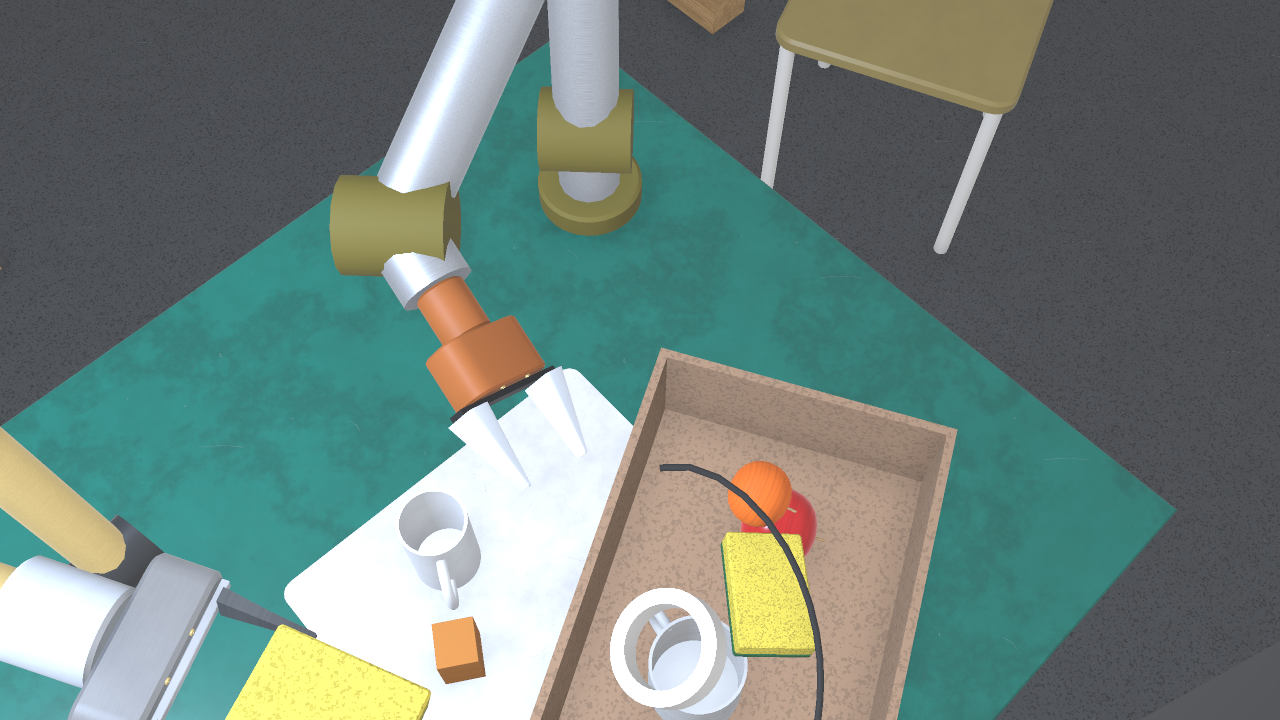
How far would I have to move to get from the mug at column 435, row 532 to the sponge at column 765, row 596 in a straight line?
About 35.6 centimetres.
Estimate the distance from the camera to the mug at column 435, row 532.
About 121.6 centimetres.
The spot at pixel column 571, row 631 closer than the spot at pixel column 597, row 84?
Yes.
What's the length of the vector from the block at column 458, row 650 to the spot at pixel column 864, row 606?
About 40.2 centimetres.
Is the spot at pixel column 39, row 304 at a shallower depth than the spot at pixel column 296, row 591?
No.
